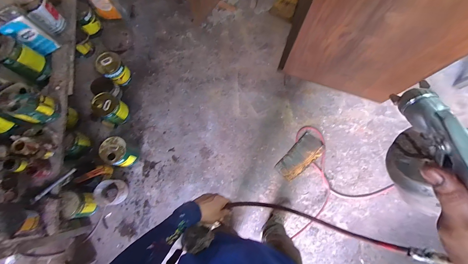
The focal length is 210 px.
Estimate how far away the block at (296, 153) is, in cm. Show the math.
Opposite edges: (318, 138), (283, 177)
True span ≈ 36.9 cm
Span in the image = sqrt((318 - 283)^2 + (177 - 138)^2) = 52 px
Distance = focal length * true span / span in the image = 210 * 36.9 / 52 = 149.0 cm
